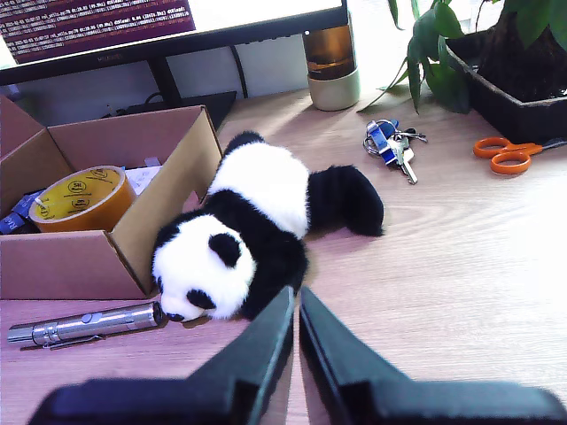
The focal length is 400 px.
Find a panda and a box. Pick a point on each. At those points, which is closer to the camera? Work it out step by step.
Panda: pixel (253, 235), depth ~ 27.9 cm
Box: pixel (164, 207), depth ~ 33.5 cm
Depths: 27.9 < 33.5
Answer: panda
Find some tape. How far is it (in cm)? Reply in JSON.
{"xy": [82, 198], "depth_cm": 40.1}
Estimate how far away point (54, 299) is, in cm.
33.0
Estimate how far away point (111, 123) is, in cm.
44.9
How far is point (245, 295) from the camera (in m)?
0.27
